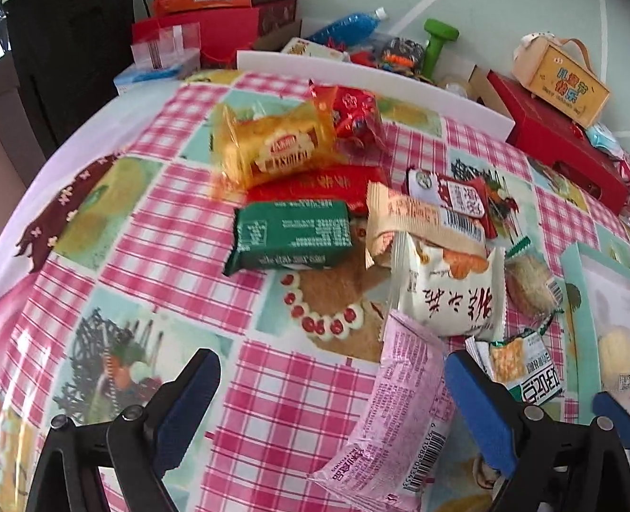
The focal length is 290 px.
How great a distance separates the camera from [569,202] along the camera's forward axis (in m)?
0.272

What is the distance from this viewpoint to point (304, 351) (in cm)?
16.2

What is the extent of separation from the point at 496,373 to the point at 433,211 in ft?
0.364

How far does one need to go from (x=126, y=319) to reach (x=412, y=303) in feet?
0.599

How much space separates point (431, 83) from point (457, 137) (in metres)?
0.243

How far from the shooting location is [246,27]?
0.387 meters

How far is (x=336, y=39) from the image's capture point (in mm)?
469

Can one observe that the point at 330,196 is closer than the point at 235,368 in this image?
No

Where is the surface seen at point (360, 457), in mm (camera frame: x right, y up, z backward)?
(19, -89, -106)

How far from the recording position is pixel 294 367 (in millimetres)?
156

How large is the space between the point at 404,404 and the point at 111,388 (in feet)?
0.555

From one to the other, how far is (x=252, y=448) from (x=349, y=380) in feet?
0.222

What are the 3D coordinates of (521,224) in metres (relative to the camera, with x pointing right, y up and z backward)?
(0.212, 0.036, -0.245)

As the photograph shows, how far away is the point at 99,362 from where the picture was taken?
14.1 centimetres

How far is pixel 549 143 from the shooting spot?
13.63 inches

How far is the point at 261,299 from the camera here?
177 mm

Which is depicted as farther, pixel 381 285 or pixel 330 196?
pixel 330 196

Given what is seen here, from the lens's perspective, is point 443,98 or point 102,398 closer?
point 102,398

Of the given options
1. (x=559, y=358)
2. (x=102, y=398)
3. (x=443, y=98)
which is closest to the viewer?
(x=102, y=398)

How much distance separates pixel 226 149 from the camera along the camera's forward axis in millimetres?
188

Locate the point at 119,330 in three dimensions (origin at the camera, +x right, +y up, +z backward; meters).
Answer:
(-0.128, -0.046, -0.155)

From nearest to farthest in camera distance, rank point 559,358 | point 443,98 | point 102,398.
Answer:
point 102,398 → point 559,358 → point 443,98

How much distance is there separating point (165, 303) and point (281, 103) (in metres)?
0.230
